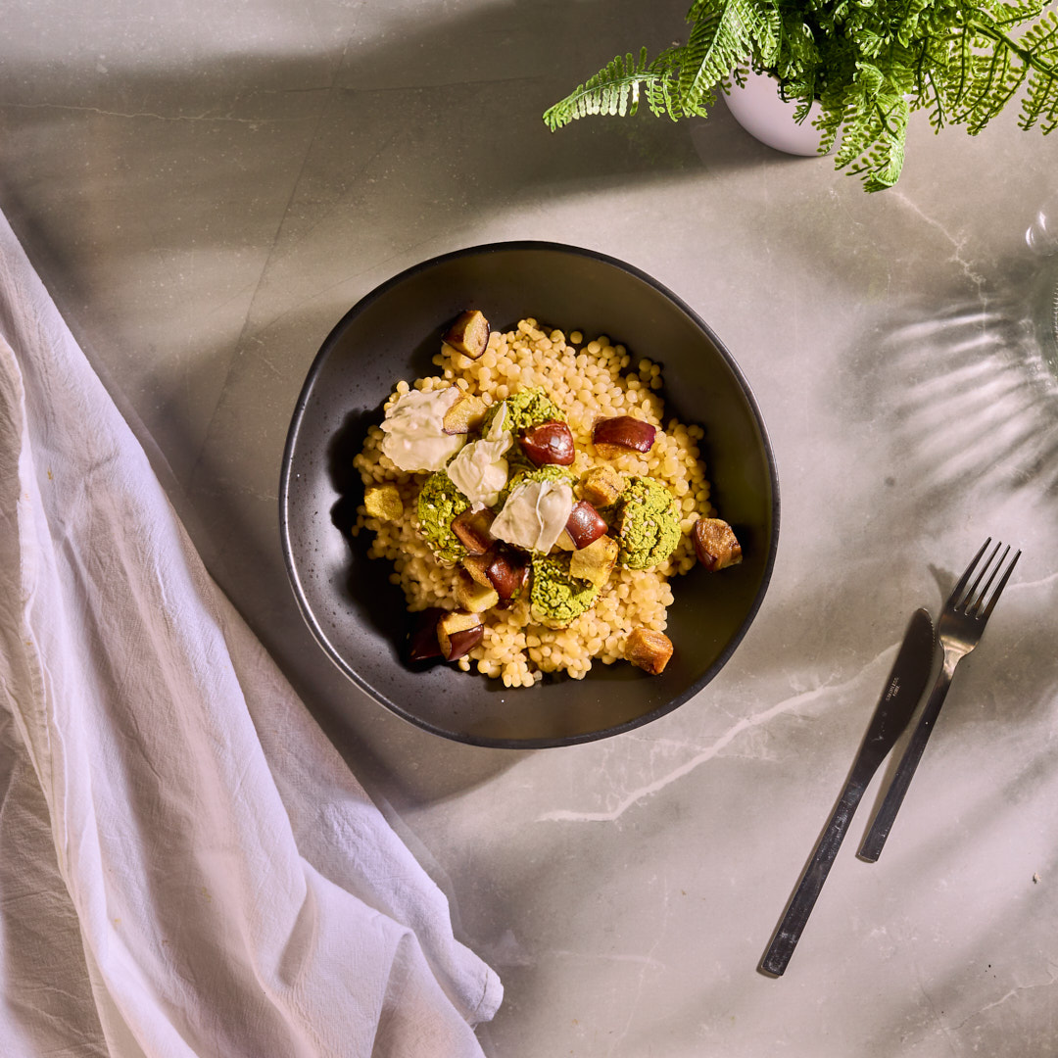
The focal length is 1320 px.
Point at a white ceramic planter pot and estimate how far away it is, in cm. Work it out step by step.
Location: (772, 116)
Opposite edges: (732, 84), (818, 151)
Span in the image = sqrt((818 - 732)**2 + (151 - 84)**2) = 109 px
True span ~ 5.8 cm
Depth = focal length * true span / span in the image = 1320 * 5.8 / 109 = 70.2 cm
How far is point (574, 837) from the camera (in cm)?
73.9
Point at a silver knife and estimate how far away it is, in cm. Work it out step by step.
Location: (860, 778)
Opposite edges: (771, 975), (930, 619)
Span in the image = sqrt((930 - 771)**2 + (975 - 619)**2) = 390 px
True span ~ 21.7 cm
Depth = focal length * true span / span in the image = 1320 * 21.7 / 390 = 73.4 cm
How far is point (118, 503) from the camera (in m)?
0.693
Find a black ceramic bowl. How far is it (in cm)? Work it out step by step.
Location: (407, 353)
Opposite edges: (507, 242), (529, 745)
Span in the image = sqrt((529 - 507)**2 + (745 - 242)**2) = 503 px
True span ~ 26.1 cm
Depth = focal length * true span / span in the image = 1320 * 26.1 / 503 = 68.5 cm
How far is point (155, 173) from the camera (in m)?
0.728
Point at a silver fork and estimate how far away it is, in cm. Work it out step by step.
Location: (954, 648)
Opposite edges: (869, 860), (999, 543)
Span in the image = sqrt((999 - 869)**2 + (860 - 543)**2) = 343 px
True span ~ 19.1 cm
Depth = focal length * true span / span in the image = 1320 * 19.1 / 343 = 73.5 cm
